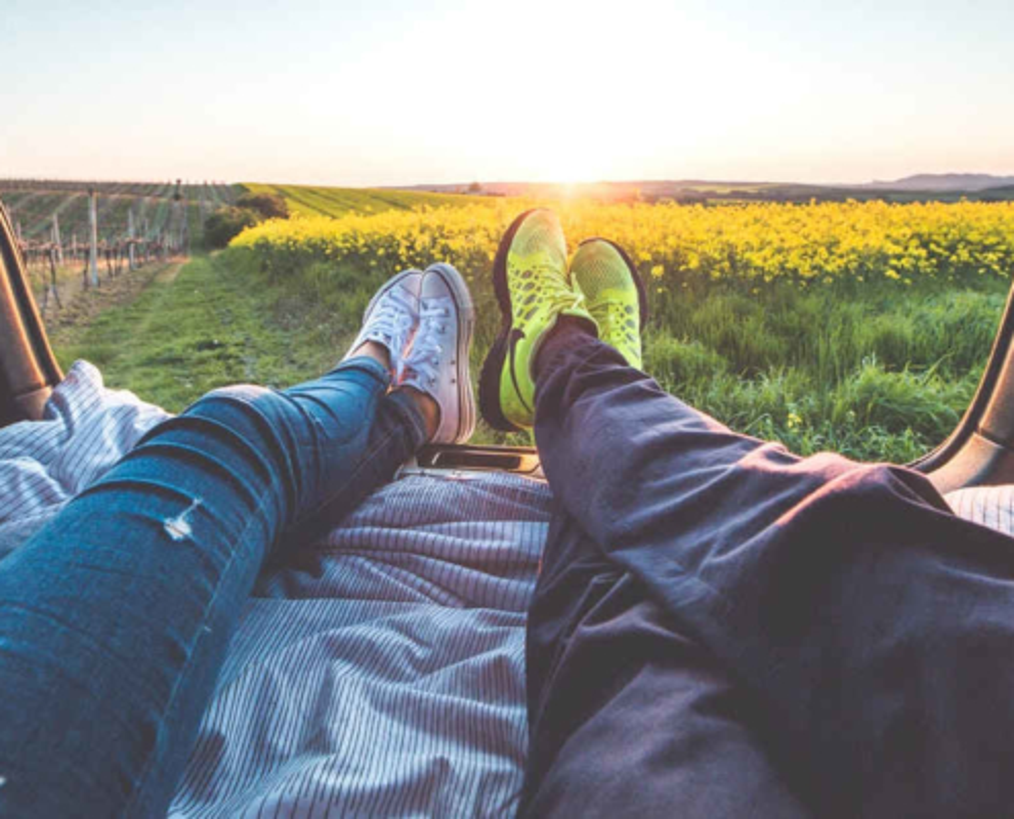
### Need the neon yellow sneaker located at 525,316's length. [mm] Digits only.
279

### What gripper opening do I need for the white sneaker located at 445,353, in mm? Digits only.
77

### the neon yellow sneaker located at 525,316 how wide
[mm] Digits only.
116

